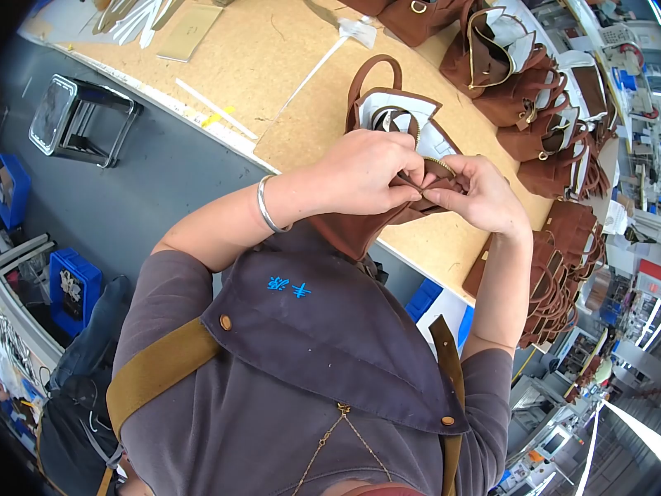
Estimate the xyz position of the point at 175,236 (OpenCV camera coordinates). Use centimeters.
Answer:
(-16.5, -1.1, 23.6)

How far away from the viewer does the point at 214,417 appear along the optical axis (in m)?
0.120

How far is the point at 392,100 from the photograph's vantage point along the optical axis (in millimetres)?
321

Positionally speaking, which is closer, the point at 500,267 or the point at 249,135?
the point at 500,267

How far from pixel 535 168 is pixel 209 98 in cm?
85.8

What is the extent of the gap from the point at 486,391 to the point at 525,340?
2.052 feet

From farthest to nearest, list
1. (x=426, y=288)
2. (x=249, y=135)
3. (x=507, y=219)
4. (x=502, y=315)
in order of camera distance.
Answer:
(x=426, y=288) → (x=249, y=135) → (x=502, y=315) → (x=507, y=219)

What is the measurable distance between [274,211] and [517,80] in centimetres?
63.5

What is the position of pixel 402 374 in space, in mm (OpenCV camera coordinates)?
(63, 114, 202)

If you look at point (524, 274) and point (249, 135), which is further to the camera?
point (249, 135)

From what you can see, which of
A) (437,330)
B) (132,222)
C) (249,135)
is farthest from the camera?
(132,222)

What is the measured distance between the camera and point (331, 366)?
0.176 m

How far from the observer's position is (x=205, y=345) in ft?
0.504

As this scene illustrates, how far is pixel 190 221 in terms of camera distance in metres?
0.238

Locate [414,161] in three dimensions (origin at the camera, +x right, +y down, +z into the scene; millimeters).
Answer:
(78, -81, 221)

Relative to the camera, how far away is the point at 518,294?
233 millimetres

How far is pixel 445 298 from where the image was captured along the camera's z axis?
127.9 cm

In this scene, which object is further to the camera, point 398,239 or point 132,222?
point 132,222

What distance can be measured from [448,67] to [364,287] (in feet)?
1.852

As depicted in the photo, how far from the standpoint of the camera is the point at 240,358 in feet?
0.500

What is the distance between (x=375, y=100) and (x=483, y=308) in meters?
0.316

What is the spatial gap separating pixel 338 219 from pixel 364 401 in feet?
0.812

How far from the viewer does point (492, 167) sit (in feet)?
0.667
